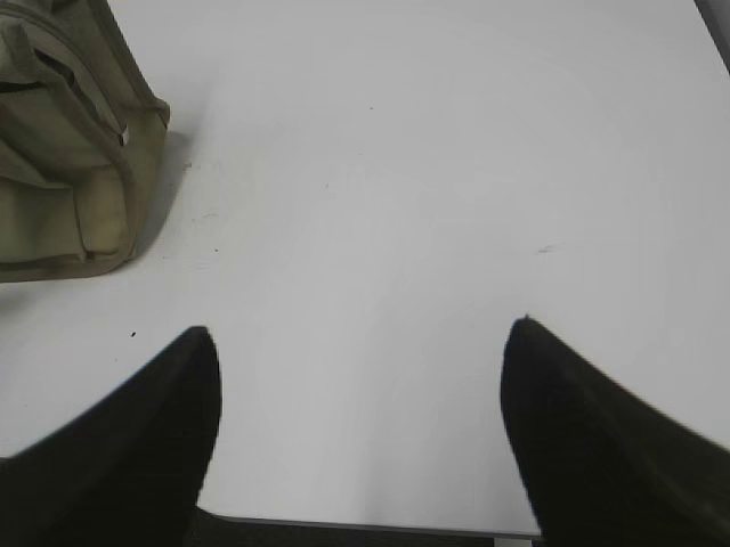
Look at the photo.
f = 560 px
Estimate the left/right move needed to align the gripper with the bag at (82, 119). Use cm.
Probably 16.8 centimeters left.
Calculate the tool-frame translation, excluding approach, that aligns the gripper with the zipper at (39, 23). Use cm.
It's 17.2 centimeters left and 6.0 centimeters up in the gripper's frame.
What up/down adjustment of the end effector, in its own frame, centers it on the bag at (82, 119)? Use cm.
0.4 centimeters up in the tool frame.
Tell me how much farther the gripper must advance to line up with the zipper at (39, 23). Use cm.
Roughly 23.9 centimeters ahead of the tips.
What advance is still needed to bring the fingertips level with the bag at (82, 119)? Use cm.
That'd be 25.8 centimeters.
